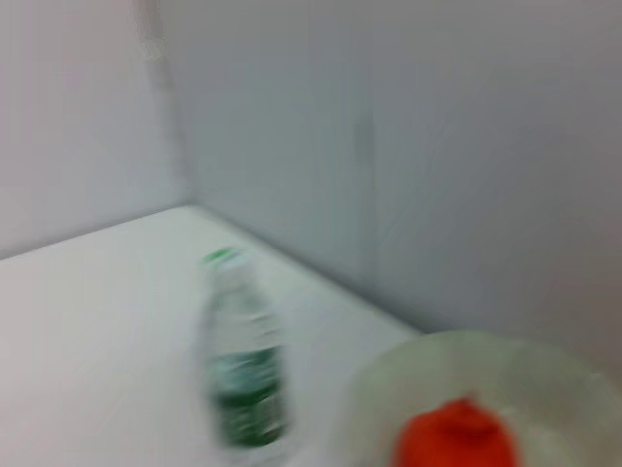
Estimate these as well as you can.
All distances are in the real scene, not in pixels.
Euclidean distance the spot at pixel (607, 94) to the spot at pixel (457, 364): 238 millimetres
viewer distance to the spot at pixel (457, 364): 496 millimetres
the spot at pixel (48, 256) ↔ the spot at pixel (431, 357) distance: 564 millimetres
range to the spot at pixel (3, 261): 797 millimetres
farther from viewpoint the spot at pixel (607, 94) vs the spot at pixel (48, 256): the spot at pixel (48, 256)
